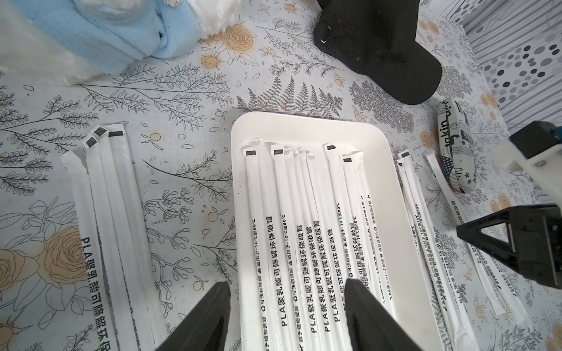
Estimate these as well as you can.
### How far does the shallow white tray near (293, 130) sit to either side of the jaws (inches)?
Right by 0.4 inches.

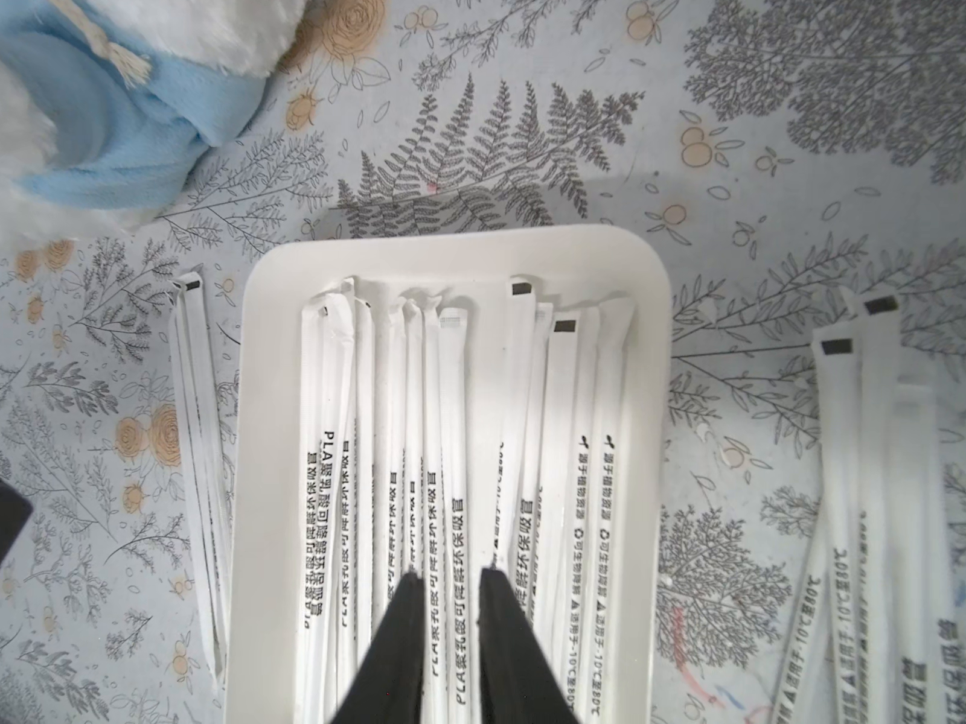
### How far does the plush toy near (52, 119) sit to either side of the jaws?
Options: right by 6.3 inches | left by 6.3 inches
left by 6.3 inches

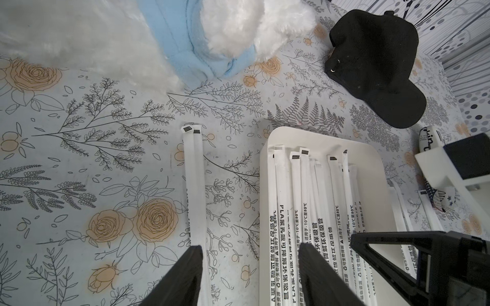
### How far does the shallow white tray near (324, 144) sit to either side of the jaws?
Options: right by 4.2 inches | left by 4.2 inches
right by 4.2 inches

